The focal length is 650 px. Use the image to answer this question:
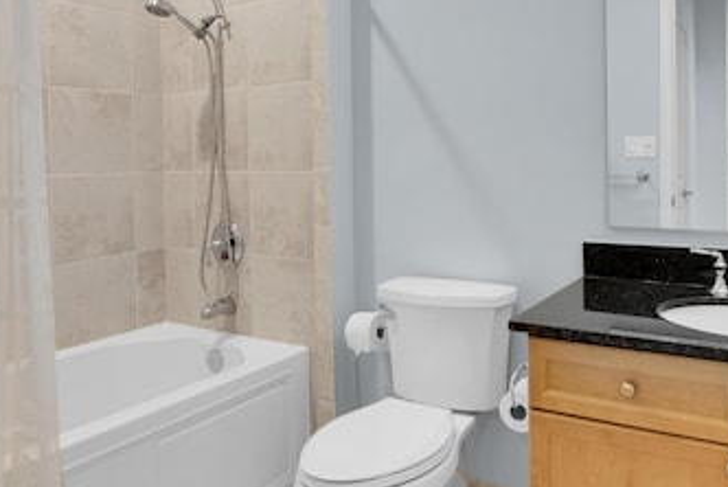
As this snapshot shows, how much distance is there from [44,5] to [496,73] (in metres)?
1.68

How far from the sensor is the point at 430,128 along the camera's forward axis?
2221 mm

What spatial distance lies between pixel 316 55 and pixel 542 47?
32.5 inches

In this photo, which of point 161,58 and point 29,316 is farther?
point 161,58

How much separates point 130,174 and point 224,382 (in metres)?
1.06

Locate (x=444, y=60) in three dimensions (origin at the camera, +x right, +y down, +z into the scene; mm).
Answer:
(277, -626, 2155)

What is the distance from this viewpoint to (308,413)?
2.57m

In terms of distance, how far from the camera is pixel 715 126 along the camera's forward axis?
171 centimetres

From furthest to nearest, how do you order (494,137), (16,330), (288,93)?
1. (288,93)
2. (494,137)
3. (16,330)

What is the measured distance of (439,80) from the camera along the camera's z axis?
85.6 inches

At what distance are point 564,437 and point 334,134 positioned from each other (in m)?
1.32

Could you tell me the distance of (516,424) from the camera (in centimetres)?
178

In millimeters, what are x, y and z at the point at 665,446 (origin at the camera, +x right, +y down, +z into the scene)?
(621, 411, 1332)

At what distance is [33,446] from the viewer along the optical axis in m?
1.62

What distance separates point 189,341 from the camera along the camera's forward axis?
2.84 meters

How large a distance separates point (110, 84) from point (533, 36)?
171 cm

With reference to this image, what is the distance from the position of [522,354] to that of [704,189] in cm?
77

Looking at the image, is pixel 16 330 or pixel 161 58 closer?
pixel 16 330

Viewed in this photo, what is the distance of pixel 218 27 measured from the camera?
2658 mm

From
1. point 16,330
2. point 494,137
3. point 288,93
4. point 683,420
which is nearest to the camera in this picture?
point 683,420

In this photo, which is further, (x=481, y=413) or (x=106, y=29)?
(x=106, y=29)

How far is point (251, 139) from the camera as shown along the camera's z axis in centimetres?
264

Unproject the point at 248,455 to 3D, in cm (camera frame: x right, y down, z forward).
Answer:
(-37, 69, 235)
